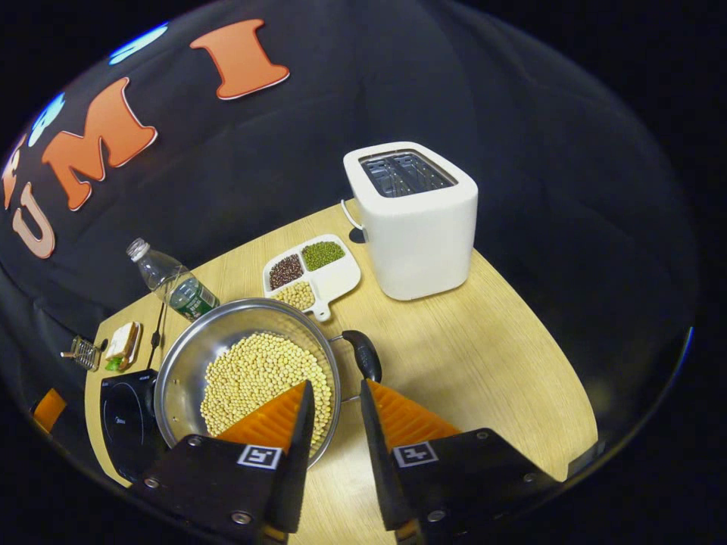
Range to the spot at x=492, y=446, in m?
0.058

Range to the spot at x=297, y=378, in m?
0.233

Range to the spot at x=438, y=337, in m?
0.250

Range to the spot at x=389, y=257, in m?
0.238

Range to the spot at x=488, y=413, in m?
0.176

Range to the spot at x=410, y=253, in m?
0.234

